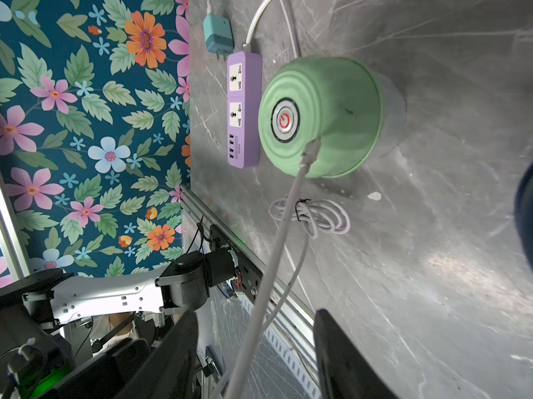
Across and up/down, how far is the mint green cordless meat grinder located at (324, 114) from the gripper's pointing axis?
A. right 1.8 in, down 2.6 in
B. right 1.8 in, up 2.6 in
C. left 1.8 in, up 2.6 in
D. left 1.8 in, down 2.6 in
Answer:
B
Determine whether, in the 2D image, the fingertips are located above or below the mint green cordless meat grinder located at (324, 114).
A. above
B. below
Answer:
B
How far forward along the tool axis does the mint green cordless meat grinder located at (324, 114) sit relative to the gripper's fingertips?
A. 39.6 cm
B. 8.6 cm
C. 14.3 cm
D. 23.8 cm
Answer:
B
